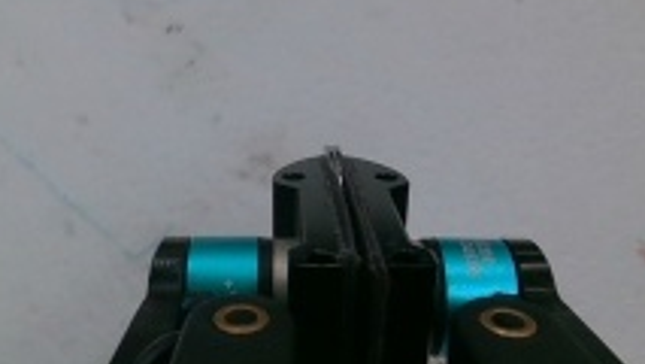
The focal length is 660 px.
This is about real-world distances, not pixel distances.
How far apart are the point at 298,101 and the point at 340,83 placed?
0.015 metres

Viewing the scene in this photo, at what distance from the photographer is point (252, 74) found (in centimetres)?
19.8

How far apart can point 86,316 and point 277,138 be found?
0.234ft

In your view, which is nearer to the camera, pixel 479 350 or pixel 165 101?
pixel 479 350

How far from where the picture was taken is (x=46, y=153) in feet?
0.590

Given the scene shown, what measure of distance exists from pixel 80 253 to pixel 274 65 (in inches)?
3.14

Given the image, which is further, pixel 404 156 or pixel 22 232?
pixel 404 156

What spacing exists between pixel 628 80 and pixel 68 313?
0.177 meters

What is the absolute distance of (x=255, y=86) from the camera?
0.645 feet

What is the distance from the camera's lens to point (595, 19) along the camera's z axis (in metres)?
0.220

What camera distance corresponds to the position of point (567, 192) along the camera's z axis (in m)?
0.190

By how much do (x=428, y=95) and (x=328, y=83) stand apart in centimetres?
3.0

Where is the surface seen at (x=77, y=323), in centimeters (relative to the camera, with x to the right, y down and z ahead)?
(-6.1, 3.5, 16.0)

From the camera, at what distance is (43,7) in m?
0.203

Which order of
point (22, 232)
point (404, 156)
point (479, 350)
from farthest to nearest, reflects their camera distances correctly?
point (404, 156), point (22, 232), point (479, 350)

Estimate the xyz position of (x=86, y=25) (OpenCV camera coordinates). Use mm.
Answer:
(-75, -49, 201)

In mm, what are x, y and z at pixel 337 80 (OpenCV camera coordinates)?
(4, -31, 200)

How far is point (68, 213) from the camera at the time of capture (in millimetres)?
172

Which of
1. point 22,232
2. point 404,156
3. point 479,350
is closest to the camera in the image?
point 479,350

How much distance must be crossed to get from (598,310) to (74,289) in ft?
0.442

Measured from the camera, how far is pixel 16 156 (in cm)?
17.8

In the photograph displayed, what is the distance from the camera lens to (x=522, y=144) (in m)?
0.196
